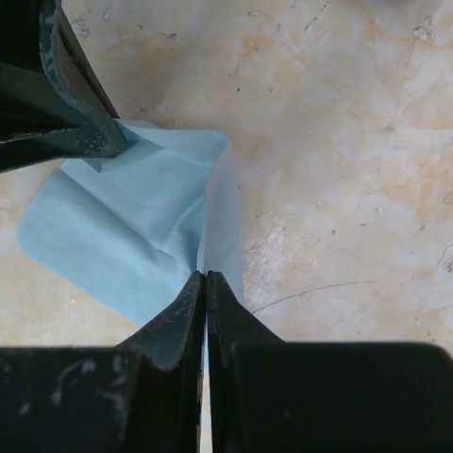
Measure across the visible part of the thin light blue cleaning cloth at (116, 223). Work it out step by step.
Physical size: about 11.4 cm
Edges: (18, 230), (239, 216)
Size in pixels = sqrt((239 - 18)^2 + (230 - 216)^2) = 221 px
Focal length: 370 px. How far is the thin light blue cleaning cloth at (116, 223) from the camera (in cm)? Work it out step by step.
Distance = focal length * physical size / size in pixels = 370 * 11.4 / 221 = 19.1 cm
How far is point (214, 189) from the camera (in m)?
0.18
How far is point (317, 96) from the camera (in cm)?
18.8
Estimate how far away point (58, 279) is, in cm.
19.4
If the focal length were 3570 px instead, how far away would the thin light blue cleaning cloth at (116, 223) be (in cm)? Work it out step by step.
Distance = focal length * physical size / size in pixels = 3570 * 11.4 / 221 = 184.2 cm
